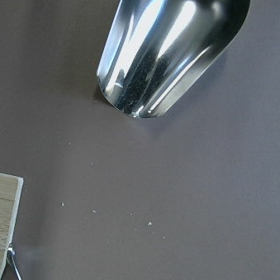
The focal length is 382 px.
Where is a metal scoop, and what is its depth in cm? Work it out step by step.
Position in the image: (174, 44)
Edge pixels: (113, 19), (217, 56)
Apparent size = sqrt((217 - 113)^2 + (56 - 19)^2) = 110 px
Physical size ≈ 9.0 cm
Depth = focal length * physical size / apparent size = 382 * 9.0 / 110 = 31.3 cm
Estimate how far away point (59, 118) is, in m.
0.345
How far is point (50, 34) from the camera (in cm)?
34.2
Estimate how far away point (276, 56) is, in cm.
33.6
